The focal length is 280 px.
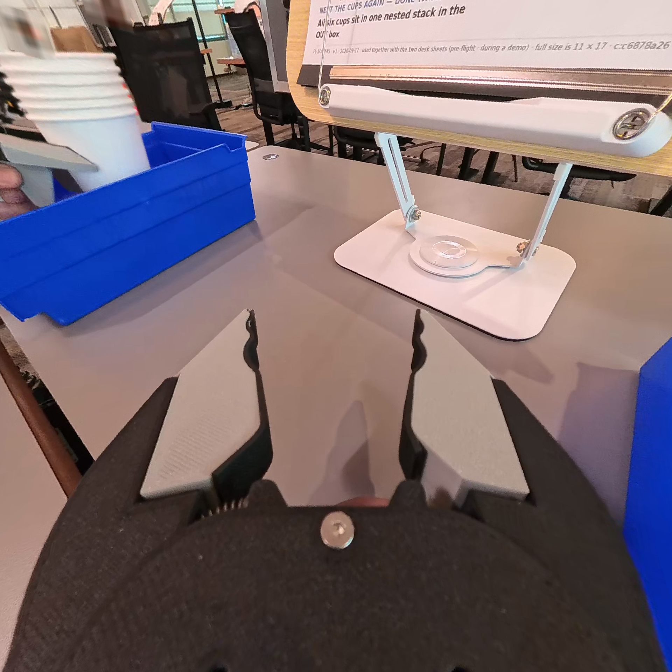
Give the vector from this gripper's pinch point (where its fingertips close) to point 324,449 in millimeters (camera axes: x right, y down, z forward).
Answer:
(-7, 90, 35)

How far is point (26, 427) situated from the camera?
211 millimetres

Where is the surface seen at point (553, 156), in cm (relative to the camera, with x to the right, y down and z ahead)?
(12.1, -10.0, 15.7)

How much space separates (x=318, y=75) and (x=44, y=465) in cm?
35.5

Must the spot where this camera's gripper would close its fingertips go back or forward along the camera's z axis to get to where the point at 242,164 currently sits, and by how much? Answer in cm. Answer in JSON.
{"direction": "forward", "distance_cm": 20.2}

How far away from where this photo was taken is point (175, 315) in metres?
0.286

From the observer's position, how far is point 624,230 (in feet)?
1.116

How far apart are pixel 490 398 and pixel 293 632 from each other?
70 millimetres

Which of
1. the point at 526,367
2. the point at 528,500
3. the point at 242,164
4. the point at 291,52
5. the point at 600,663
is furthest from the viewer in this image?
the point at 242,164

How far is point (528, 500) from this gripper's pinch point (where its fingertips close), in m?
0.113

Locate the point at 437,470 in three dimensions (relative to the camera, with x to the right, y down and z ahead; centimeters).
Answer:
(2.4, 3.1, 6.5)

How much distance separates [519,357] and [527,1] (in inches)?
8.36

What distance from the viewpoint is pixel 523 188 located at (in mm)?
2169

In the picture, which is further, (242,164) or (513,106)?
(242,164)

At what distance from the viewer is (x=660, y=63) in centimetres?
12.5

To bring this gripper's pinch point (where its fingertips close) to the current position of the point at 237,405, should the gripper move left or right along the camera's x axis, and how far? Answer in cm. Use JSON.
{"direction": "left", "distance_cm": 2.7}

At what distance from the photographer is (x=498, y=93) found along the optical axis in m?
0.160

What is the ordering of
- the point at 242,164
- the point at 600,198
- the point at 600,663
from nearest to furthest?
the point at 600,663 < the point at 242,164 < the point at 600,198

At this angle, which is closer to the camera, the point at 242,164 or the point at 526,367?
the point at 526,367

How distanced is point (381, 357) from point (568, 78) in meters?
0.193

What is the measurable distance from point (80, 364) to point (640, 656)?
0.343 metres

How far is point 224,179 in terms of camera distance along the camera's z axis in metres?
0.346

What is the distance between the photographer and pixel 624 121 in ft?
0.418

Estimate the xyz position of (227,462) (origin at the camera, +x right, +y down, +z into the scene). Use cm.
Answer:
(-2.5, 2.9, 6.4)

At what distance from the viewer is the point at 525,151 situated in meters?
0.164

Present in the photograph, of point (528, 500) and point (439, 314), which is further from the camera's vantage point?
point (439, 314)

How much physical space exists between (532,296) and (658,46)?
0.176m
